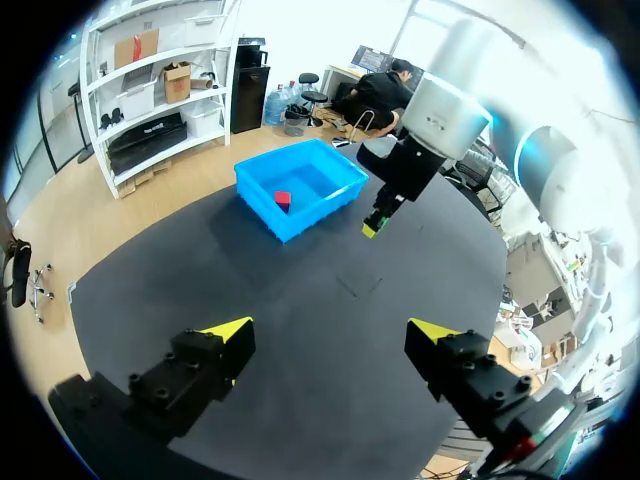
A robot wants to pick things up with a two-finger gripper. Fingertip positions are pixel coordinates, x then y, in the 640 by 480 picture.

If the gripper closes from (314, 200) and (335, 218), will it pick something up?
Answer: Yes

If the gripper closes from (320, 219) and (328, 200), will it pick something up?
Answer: No

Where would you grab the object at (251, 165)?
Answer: [[322, 197], [336, 215]]

